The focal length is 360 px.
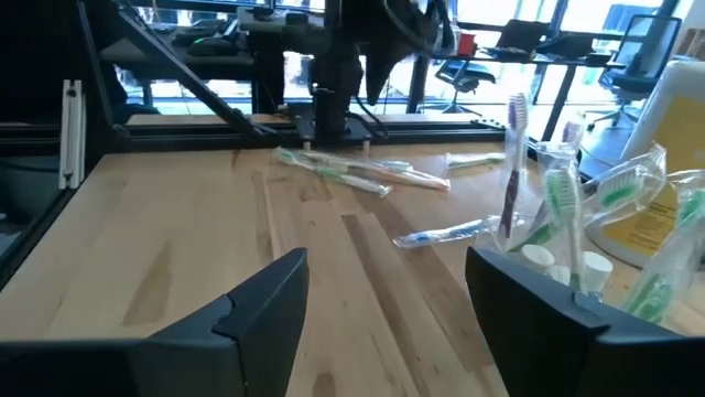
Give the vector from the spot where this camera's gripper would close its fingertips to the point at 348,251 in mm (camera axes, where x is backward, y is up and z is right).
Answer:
(-271, -39, -22)

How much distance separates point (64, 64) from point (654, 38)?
489.8 centimetres

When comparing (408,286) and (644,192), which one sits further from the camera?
(408,286)

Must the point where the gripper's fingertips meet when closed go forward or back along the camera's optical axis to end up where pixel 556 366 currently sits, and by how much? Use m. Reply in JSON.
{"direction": "back", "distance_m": 0.043}

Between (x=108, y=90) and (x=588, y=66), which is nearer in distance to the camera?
(x=108, y=90)

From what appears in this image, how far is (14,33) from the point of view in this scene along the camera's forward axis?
0.67 m

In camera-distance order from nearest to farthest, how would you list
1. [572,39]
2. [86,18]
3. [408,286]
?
[408,286], [86,18], [572,39]

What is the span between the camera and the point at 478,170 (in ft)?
1.95

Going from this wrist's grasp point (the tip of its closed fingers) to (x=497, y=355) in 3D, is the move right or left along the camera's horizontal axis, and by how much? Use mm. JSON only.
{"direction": "right", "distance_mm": 24}

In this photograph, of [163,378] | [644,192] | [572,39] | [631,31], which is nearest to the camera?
[163,378]

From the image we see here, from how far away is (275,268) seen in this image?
0.290ft

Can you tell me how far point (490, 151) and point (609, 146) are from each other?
328.7 centimetres

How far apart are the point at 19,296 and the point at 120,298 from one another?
0.08 metres

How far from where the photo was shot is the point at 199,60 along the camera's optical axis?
867 mm

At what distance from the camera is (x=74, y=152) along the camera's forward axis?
17.77 inches

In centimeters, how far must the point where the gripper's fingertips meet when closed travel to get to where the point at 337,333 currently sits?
20.4

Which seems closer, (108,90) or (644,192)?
(644,192)

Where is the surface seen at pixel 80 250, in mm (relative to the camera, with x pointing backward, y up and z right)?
(-343, -51, -271)

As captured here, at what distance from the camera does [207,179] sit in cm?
48.8

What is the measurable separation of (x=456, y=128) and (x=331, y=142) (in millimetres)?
284

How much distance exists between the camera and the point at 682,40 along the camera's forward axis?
3717 mm

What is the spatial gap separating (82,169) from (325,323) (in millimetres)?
396

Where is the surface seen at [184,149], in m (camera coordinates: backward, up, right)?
(-0.554, 0.076, -0.273)

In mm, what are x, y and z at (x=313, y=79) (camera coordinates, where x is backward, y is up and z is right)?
(-574, 190, -74)

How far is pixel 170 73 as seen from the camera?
50.2cm

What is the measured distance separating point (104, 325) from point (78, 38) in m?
0.39

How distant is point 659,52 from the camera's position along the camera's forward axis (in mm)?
3617
